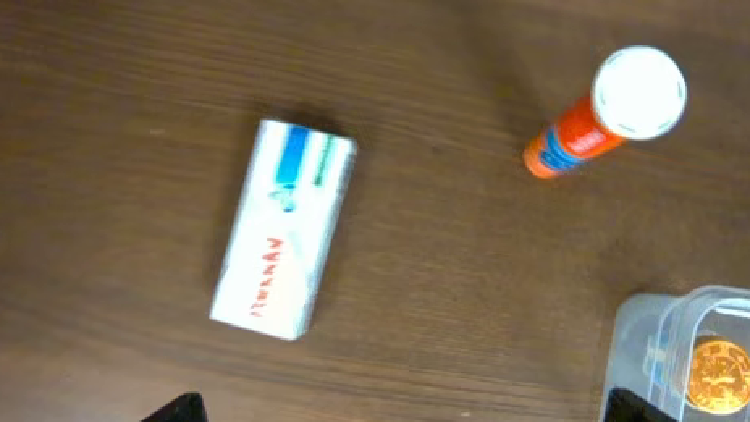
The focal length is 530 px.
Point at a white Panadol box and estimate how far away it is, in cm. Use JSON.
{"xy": [303, 159], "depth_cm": 30.8}
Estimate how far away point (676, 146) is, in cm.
33.4
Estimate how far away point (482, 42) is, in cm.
33.8
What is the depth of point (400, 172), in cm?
33.4
